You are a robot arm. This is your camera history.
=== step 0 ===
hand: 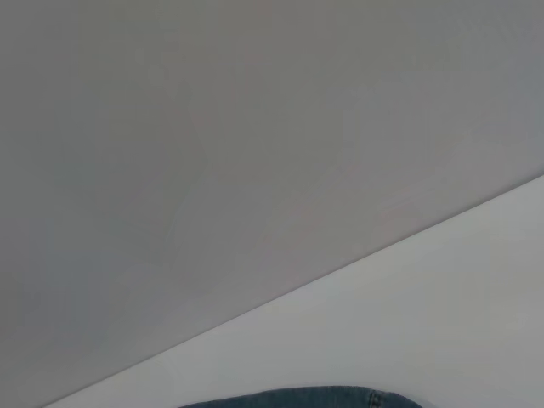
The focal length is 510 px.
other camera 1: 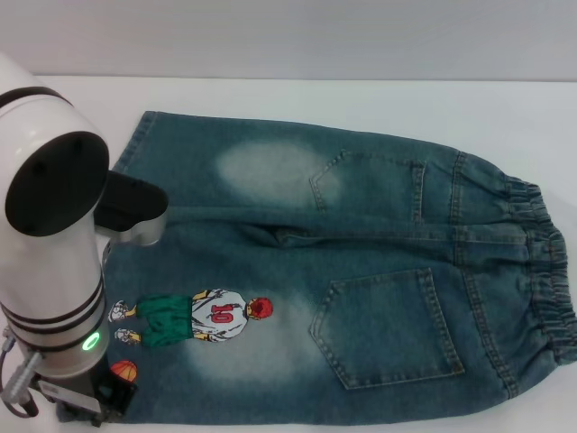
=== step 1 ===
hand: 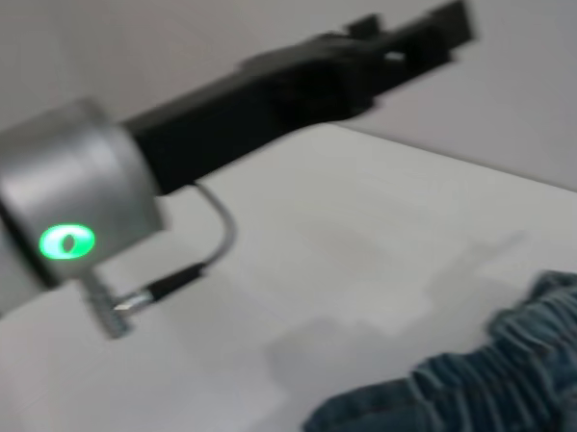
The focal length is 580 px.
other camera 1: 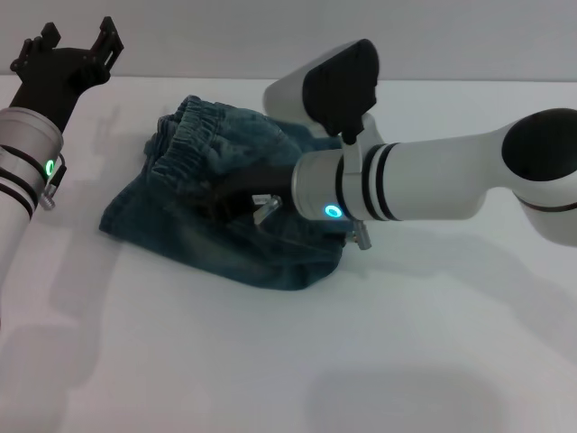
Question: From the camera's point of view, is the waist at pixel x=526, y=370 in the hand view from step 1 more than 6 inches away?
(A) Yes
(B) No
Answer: A

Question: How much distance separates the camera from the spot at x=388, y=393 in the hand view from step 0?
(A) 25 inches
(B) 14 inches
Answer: B

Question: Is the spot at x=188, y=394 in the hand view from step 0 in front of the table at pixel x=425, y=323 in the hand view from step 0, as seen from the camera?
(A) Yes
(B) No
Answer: B

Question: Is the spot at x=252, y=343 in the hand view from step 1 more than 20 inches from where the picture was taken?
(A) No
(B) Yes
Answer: A

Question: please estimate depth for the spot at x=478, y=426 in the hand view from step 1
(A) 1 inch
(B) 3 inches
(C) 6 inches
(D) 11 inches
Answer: D

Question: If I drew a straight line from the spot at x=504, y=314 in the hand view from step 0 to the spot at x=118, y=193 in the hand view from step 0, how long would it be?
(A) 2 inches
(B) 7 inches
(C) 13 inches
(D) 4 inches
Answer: C

